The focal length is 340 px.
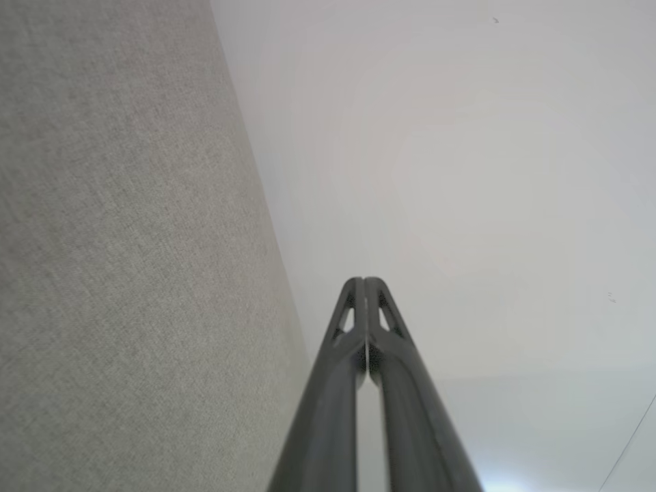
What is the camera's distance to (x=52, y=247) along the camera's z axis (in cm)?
16.1

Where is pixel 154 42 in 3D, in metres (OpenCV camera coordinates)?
(-0.119, -0.140, 0.239)

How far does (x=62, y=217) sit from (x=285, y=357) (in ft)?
0.998

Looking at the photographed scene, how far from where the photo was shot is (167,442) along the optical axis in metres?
0.218

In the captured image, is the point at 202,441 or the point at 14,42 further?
the point at 202,441

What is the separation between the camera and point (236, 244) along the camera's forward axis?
1.059 feet

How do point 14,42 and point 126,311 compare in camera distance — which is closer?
point 14,42

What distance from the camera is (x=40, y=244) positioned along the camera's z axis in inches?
6.12

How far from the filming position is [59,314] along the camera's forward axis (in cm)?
16.2

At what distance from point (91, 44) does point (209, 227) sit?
135 mm

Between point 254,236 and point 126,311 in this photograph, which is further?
point 254,236

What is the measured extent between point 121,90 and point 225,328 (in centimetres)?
18.2

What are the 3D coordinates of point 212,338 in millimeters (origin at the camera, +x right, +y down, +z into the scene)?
(-86, 69, 268)

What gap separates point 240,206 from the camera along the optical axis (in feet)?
1.124

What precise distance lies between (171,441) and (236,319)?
10.4 centimetres

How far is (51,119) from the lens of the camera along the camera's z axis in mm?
164

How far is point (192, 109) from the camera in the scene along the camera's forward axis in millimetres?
276

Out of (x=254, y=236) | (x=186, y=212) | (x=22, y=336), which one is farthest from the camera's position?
(x=254, y=236)

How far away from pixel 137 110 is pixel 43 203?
8.7cm

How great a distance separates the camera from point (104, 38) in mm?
196

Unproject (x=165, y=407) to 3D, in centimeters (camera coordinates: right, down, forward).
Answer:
(-9.8, 9.8, 21.8)

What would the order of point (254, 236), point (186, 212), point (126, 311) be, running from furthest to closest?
point (254, 236) → point (186, 212) → point (126, 311)

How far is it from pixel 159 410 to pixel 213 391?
0.178 feet
